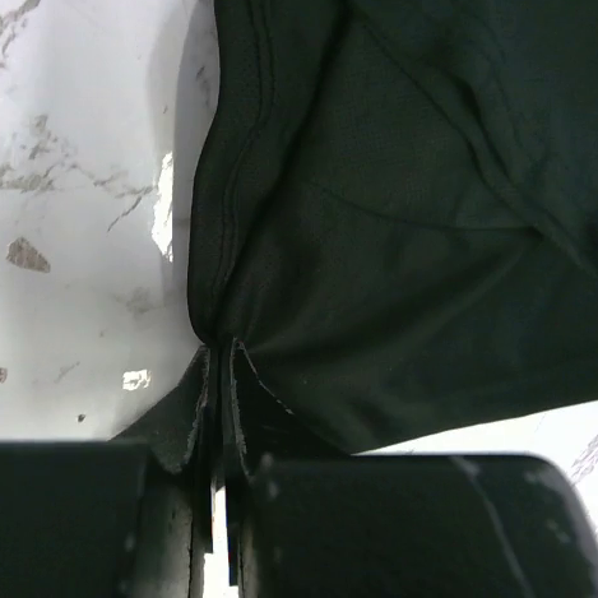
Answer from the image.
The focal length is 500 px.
(1) How far apart are the fingertips and the black fabric @ (409, 235) in centimeters? Tell me briefly.
Solution: The gap between the jaw tips and the black fabric @ (409, 235) is about 7.1 centimeters.
